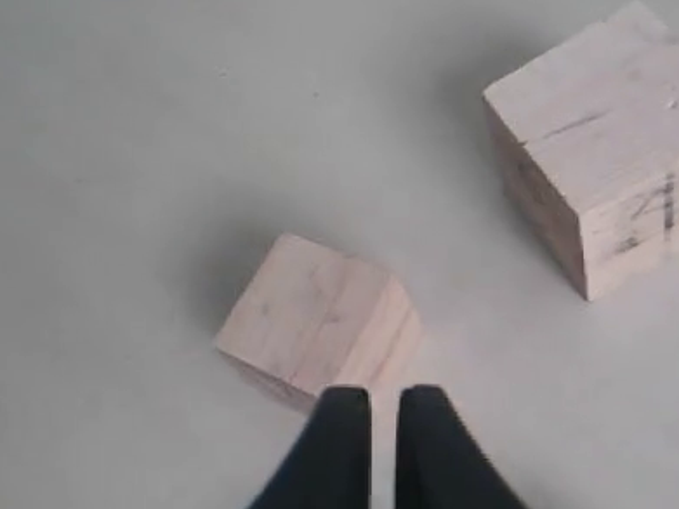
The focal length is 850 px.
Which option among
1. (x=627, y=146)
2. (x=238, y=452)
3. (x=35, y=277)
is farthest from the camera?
(x=35, y=277)

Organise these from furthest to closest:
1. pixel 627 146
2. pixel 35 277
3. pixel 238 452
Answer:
pixel 35 277
pixel 238 452
pixel 627 146

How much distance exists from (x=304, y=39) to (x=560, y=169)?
0.25 metres

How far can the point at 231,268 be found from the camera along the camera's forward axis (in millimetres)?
461

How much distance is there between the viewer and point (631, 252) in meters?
0.36

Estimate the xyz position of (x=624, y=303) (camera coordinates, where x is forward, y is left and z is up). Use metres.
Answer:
(0.386, -0.130, -0.022)

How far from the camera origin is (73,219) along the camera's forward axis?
514mm

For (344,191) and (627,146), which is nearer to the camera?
(627,146)

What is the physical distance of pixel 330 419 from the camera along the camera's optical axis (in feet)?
0.35

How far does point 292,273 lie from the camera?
352mm

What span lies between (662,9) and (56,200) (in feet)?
1.21

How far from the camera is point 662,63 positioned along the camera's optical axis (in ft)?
1.10

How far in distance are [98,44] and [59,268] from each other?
178 millimetres

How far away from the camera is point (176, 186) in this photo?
503mm

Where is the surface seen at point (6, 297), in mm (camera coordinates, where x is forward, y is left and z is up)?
(499, 188, -24)

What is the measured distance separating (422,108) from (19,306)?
0.25m

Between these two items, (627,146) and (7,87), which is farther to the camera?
(7,87)

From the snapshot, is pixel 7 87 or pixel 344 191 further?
pixel 7 87

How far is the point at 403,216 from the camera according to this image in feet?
1.46

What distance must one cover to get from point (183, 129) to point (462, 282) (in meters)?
0.21

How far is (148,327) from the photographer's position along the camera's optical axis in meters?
0.46

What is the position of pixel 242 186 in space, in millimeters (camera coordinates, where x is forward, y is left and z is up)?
(488, 55, 39)

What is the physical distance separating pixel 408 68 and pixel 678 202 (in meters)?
0.20
